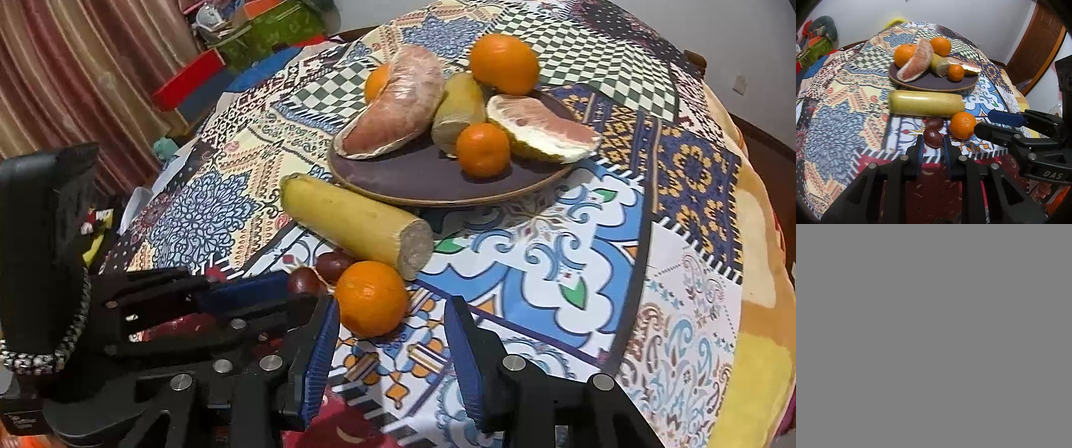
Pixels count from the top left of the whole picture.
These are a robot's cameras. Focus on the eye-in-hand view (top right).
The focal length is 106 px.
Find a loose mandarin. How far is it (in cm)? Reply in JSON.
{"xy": [962, 125], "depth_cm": 12.4}
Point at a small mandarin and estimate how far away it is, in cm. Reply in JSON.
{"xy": [956, 72], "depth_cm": 18.3}
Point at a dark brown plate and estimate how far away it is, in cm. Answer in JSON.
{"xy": [934, 84], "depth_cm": 18.8}
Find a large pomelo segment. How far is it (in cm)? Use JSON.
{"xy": [916, 63], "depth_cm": 17.2}
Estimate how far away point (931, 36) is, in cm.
37.9
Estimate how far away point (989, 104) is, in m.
0.186
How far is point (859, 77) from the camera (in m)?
0.167
